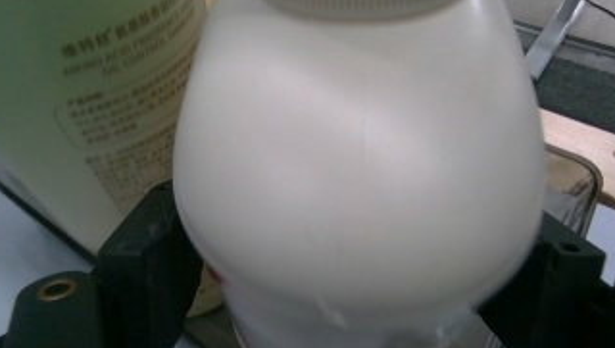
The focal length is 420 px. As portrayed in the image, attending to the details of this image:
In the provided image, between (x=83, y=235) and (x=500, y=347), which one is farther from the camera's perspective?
(x=500, y=347)

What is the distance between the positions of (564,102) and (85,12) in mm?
1387

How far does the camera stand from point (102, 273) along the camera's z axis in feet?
0.221

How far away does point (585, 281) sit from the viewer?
7.3cm

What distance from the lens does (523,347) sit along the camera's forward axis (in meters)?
0.077

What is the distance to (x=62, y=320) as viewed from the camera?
5.7 centimetres

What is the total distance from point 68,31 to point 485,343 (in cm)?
21.7

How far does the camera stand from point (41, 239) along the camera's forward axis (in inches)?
9.77

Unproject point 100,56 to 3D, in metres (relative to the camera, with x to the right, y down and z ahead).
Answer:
(-0.048, -0.027, 0.094)

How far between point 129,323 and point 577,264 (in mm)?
76

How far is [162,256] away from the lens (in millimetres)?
73

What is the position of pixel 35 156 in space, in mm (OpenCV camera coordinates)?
(-75, -5, 112)

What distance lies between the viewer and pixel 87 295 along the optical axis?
62 mm

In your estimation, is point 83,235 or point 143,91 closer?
point 143,91

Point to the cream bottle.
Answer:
(358,170)

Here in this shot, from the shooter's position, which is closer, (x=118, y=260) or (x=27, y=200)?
(x=118, y=260)

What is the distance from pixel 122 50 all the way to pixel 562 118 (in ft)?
1.086

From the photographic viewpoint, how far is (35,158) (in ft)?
0.369
